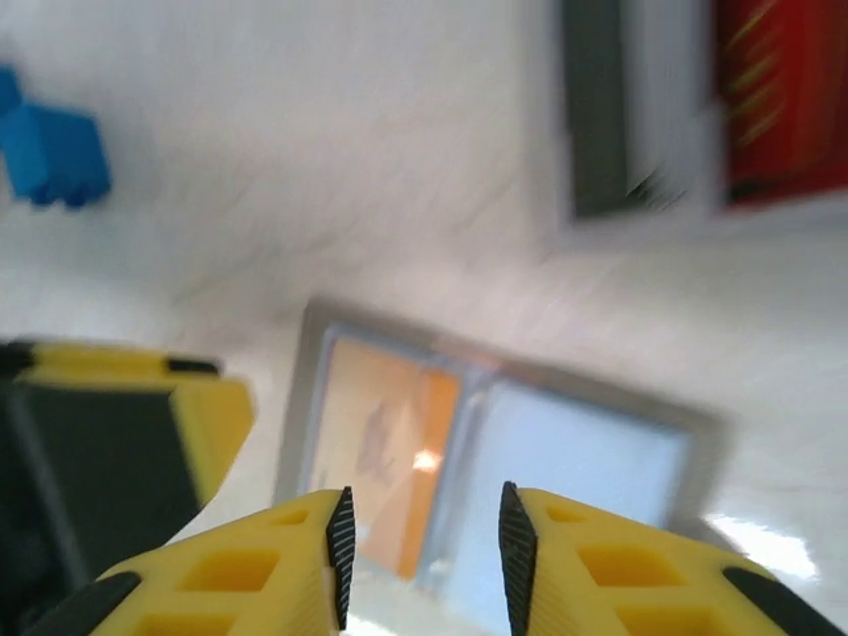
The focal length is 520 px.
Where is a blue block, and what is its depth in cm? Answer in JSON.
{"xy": [51, 146], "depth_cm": 24.2}
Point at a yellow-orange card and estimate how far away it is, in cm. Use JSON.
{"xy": [387, 414], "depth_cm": 20.0}
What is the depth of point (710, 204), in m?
0.154
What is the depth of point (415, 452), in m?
0.196
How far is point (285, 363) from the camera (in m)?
0.230
